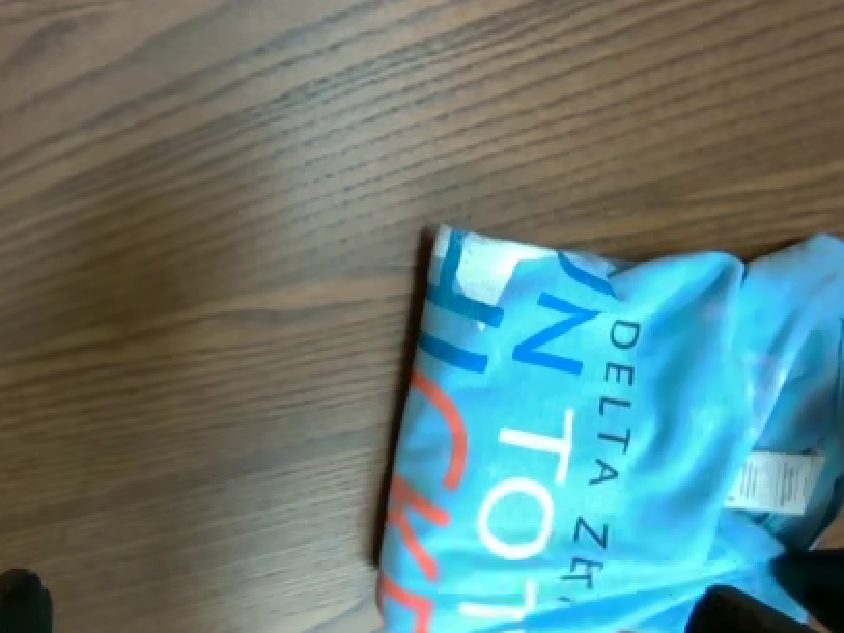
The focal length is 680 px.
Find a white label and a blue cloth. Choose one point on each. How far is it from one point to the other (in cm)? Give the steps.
White label: at (778, 476), depth ~ 31.9 cm
Blue cloth: at (612, 372), depth ~ 30.1 cm
Offset across the image ~ 10.0 cm
Depth offset = 31.9 - 30.1 = 1.8 cm
Total distance = sqrt(offset across the image**2 + depth offset**2) = sqrt(10.0**2 + 1.8**2) = 10.2 cm
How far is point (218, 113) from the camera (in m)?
0.27
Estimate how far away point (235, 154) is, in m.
0.28
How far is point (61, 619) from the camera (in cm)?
32.1
